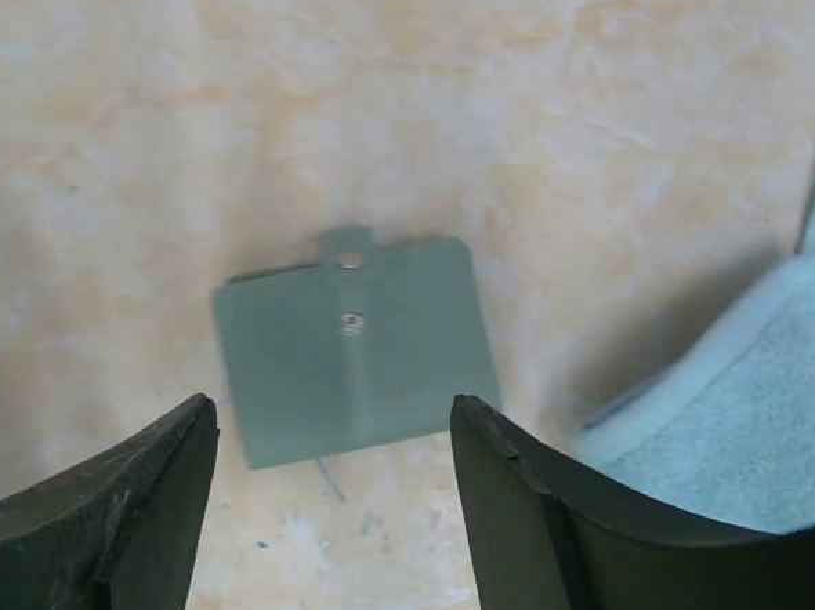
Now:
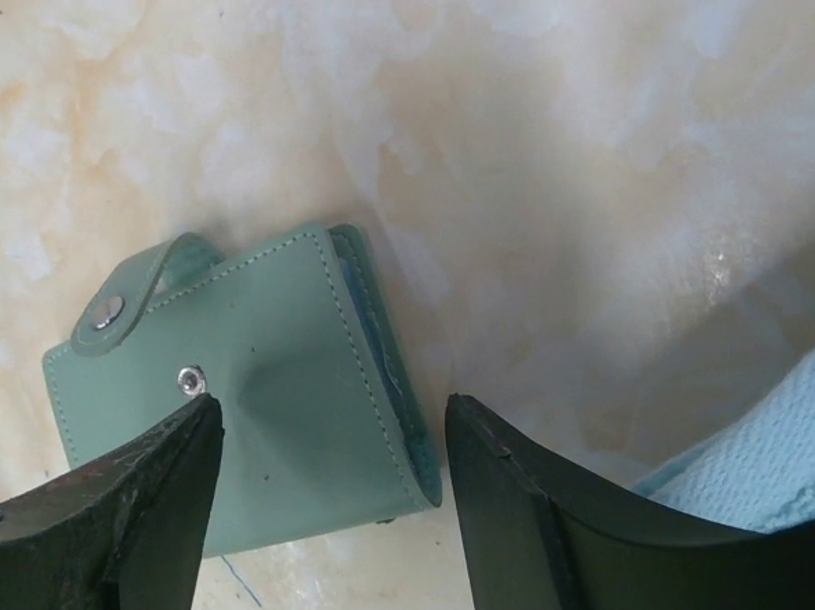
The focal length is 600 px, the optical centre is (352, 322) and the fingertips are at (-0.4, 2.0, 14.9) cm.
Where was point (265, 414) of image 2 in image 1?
[403, 351]
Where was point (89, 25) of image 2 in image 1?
[295, 71]
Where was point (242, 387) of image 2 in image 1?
[389, 332]
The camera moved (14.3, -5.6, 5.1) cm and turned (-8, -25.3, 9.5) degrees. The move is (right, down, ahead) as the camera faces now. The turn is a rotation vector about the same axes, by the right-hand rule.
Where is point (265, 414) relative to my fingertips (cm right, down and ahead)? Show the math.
Match in image 1: (403, 351)
Lens distortion: small
Corrected for the turn = (403, 351) rotated by (8, 25.3, -9.5) degrees = (698, 229)
Disparity in x = 698 − 265 = 433 px
Pixels from centre = 698 − 352 = 346 px
Depth = (focal length × move right − pixels from centre × move ahead) ÷ disparity = (600 × 14.3 − 346 × 5.1) ÷ 433 = (8580 − 1764.6) ÷ 433 = 6815.4 ÷ 433 = 15.7 cm
Right of the camera = (x − centre x) × depth ÷ focal length = (265 − 352) × 15.7 ÷ 600 = -2.3 cm
Down from the camera = (y − centre y) × depth ÷ focal length = (414 − 322) × 15.7 ÷ 600 = 2.4 cm
Offset = (right, down, depth) − fingertips = (-2.3, 2.4, 15.7) − (-0.4, 2.0, 14.9) = (-1.9, 0.4, 0.8) cm
Would the fingertips close on that exact spot? yes
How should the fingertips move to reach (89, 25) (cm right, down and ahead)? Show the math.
Match in image 1: (295, 71)
Lens distortion: small
Corrected for the turn = (295, 71) rotated by (8, 25.3, -9.5) degrees = (519, -58)
Disparity in x = 519 − 89 = 430 px
Pixels from centre = 519 − 352 = 167 px
Depth = (focal length × move right − pixels from centre × move ahead) ÷ disparity = (600 × 14.3 − 167 × 5.1) ÷ 430 = (8580 − 851.7) ÷ 430 = 7728.3 ÷ 430 = 18.0 cm
Right of the camera = (x − centre x) × depth ÷ focal length = (89 − 352) × 18.0 ÷ 600 = -7.9 cm
Down from the camera = (y − centre y) × depth ÷ focal length = (25 − 322) × 18.0 ÷ 600 = -8.9 cm
Offset = (right, down, depth) − fingertips = (-7.9, -8.9, 18.0) − (-0.4, 2.0, 14.9) = (-7.5, -10.9, 3.1) cm
Would the fingertips close on that exact spot? no
